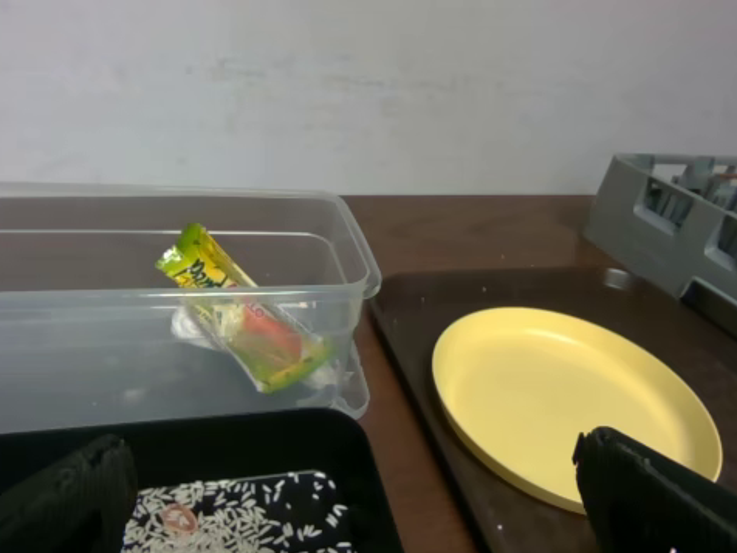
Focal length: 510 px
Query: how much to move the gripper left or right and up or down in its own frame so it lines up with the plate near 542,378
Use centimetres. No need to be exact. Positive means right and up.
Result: (14, -16)
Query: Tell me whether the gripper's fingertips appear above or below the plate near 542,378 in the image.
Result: below
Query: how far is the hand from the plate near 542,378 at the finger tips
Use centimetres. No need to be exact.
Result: 31
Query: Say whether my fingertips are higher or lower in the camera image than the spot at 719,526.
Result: higher
